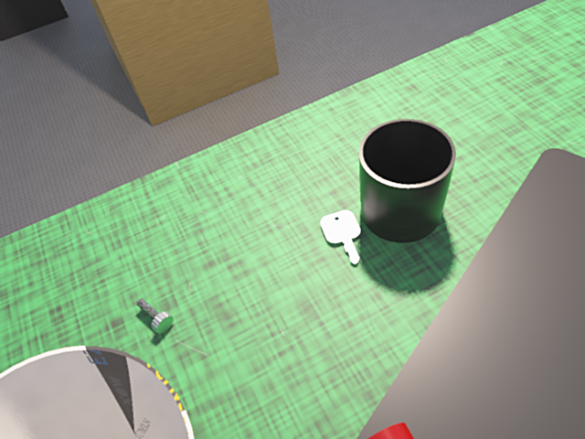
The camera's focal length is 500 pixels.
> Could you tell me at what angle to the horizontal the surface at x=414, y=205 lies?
89°
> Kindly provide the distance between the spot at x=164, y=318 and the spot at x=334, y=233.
13.3 centimeters
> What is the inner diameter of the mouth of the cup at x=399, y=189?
5.8 centimeters
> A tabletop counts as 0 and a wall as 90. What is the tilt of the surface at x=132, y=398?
62°
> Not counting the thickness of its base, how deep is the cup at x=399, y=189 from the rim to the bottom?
6.0 centimeters
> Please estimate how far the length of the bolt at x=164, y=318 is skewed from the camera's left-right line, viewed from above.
41°
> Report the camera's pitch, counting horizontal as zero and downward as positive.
53°
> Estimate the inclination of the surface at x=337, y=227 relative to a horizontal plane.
0°
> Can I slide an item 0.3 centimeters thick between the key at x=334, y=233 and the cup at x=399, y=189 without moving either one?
Yes
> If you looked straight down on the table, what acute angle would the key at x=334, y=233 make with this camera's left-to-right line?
74°
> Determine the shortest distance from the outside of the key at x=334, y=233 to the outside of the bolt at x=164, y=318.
12.2 centimeters
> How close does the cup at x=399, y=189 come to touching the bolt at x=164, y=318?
15.3 centimeters
